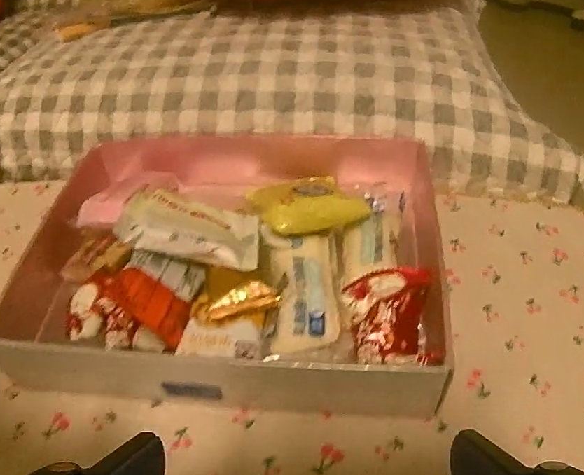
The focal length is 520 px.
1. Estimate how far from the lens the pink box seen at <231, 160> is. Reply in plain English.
The estimated depth of the pink box seen at <231, 160> from the camera is 15.6 in.
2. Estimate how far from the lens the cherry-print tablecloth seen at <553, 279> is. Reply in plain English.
The estimated depth of the cherry-print tablecloth seen at <553, 279> from the camera is 12.5 in.
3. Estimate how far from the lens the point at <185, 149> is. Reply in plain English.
The estimated depth of the point at <185, 149> from the camera is 15.6 in.
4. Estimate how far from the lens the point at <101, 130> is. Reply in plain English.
The estimated depth of the point at <101, 130> from the camera is 16.7 in.
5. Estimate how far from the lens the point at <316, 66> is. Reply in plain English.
The estimated depth of the point at <316, 66> from the camera is 16.3 in.
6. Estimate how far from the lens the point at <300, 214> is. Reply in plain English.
The estimated depth of the point at <300, 214> from the camera is 12.1 in.
